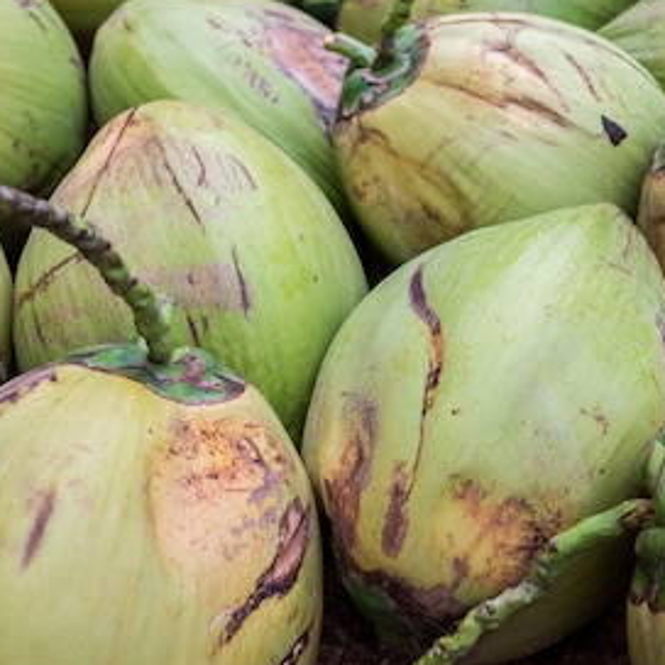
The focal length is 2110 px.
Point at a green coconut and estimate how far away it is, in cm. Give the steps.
Position in the image: (492, 424)
Edge pixels: (385, 639), (609, 209)
Size in pixels = √((609 - 385)² + (639 - 209)²) = 485 px
Physical size ≈ 21.3 cm
Depth = focal length · physical size / size in pixels = 2110 · 21.3 / 485 = 92.7 cm
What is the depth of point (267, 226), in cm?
101.9
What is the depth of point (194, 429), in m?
0.888
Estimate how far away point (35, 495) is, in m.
0.851
